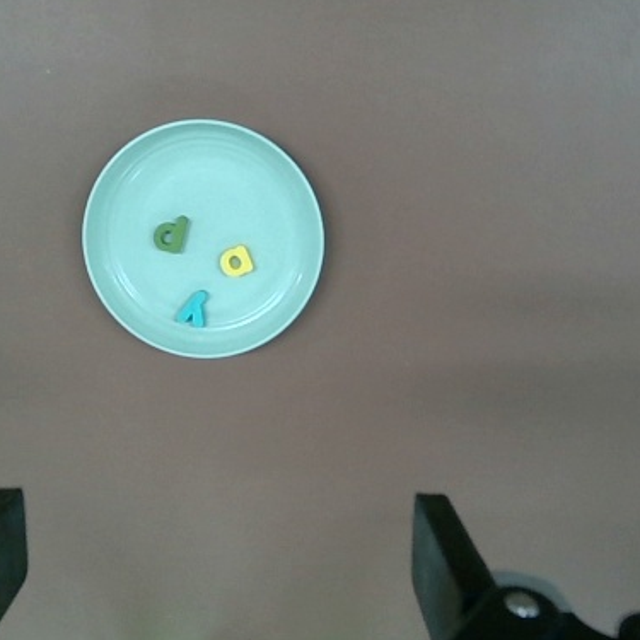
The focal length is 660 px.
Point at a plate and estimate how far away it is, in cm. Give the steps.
Position in the image: (248, 246)
Opposite edges: (82, 238), (323, 238)
Span in the image = 323 − 82 = 241 px
Physical span ≈ 19.9 cm
Distance = focal length × physical span ÷ span in the image = 660 × 19.9 ÷ 241 = 54.5 cm
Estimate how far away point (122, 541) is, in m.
0.634
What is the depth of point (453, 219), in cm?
55.6
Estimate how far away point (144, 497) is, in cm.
62.3
